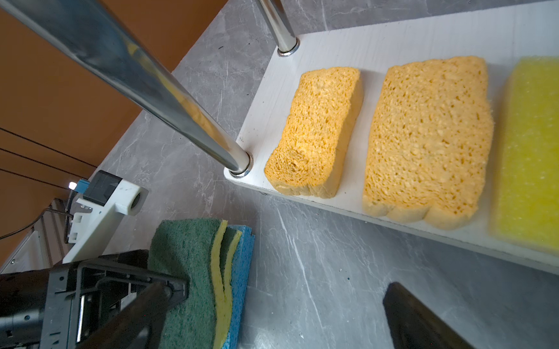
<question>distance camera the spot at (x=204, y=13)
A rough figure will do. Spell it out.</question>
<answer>fifty-five centimetres</answer>
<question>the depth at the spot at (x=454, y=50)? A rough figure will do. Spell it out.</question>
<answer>nineteen centimetres</answer>
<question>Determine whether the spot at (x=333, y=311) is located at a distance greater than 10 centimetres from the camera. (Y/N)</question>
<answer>Y</answer>
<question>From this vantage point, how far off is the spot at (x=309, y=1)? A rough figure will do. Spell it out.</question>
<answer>forty-one centimetres</answer>
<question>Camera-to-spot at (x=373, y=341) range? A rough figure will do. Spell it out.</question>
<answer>nineteen centimetres</answer>
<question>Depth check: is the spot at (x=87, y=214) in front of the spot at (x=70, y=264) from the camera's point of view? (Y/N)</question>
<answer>N</answer>
